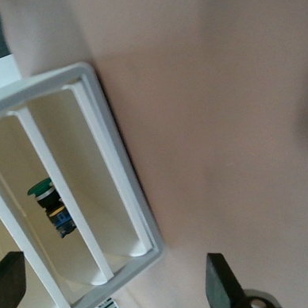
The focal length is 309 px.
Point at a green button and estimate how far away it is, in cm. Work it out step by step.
Location: (47, 206)
Endpoints: (36, 183), (70, 233)
Span in pixels = √((70 − 36)² + (233 − 183)²) = 60 px
Physical span ≈ 8.2 cm
Depth = focal length × physical span / span in pixels = 309 × 8.2 / 60 = 42.2 cm
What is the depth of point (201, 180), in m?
0.272
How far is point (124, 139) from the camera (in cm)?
37.8
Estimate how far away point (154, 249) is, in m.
0.441
